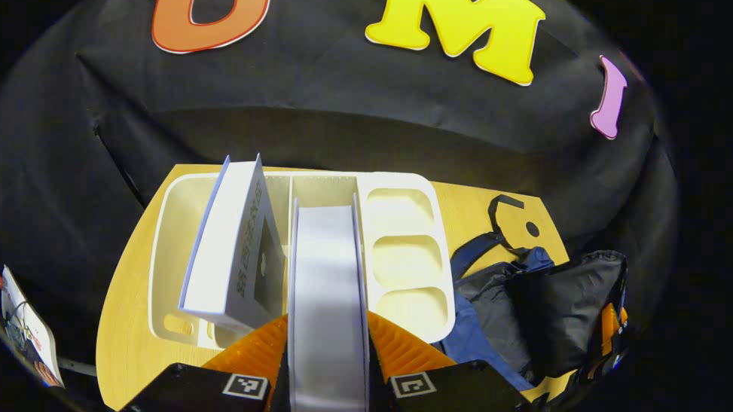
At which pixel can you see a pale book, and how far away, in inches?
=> (328, 296), 5 inches
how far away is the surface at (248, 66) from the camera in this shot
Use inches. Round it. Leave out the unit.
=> 13
